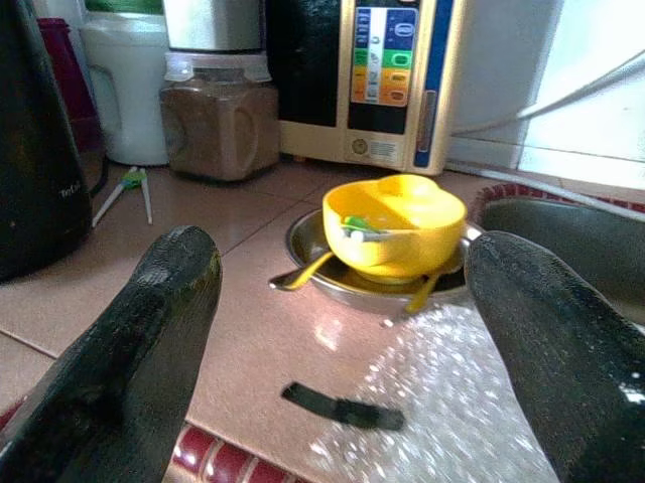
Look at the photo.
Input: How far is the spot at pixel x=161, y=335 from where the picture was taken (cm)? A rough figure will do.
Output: 7 centimetres.
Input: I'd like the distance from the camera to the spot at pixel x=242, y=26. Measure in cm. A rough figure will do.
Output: 45 centimetres.
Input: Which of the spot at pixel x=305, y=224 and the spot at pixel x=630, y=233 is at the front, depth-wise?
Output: The spot at pixel x=305, y=224.
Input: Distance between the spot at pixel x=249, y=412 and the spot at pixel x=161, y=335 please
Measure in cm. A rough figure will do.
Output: 16 centimetres.
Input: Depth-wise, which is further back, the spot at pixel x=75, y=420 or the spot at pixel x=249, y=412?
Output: The spot at pixel x=249, y=412.
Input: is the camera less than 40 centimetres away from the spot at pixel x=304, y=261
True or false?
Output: True.
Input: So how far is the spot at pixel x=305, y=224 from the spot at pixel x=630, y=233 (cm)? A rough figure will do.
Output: 41 centimetres.
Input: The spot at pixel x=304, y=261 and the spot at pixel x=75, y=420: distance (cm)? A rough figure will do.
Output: 25 centimetres.
